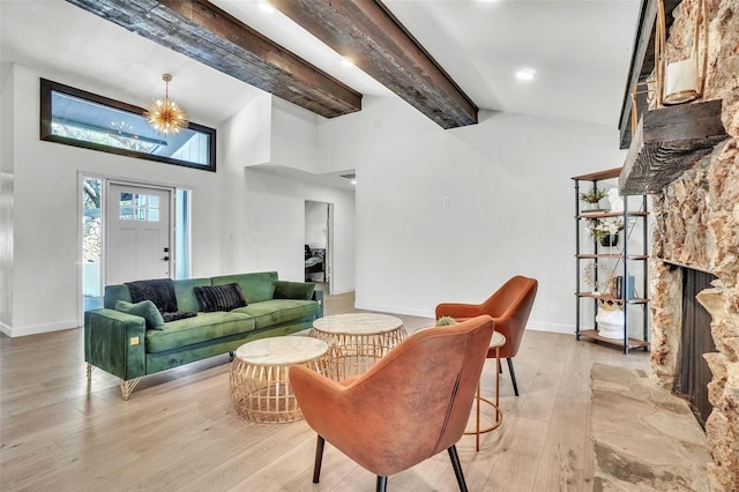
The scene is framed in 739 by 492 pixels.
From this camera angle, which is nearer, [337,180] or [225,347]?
[225,347]

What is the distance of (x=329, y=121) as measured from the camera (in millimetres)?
6477

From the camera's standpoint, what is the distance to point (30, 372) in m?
3.30

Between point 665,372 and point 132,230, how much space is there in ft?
21.1

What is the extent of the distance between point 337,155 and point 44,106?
12.9ft

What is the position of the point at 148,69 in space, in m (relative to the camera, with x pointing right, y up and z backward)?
(-2.92, 2.32, -4.93)

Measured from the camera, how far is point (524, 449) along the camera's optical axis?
211 cm

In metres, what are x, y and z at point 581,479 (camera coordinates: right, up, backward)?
(1.04, -1.15, -1.83)

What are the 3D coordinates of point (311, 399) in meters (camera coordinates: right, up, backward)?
(-0.25, -0.66, -1.61)

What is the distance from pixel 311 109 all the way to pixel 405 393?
5531mm

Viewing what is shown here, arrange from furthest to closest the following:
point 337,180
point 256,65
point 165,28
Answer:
point 337,180 > point 256,65 > point 165,28

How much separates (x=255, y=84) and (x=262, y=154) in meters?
1.23

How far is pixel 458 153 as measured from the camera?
532 centimetres

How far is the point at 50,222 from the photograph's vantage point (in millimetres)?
4730

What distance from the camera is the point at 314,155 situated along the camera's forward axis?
6.54 meters

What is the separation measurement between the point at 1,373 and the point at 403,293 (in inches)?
179

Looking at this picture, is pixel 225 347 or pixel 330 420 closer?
pixel 330 420

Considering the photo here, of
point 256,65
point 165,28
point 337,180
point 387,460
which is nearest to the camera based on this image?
point 387,460

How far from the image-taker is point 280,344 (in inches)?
106

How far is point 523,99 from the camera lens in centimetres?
420

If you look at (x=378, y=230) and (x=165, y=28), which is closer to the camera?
(x=165, y=28)

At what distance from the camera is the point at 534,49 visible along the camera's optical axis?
281cm

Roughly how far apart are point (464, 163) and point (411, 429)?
14.6 feet
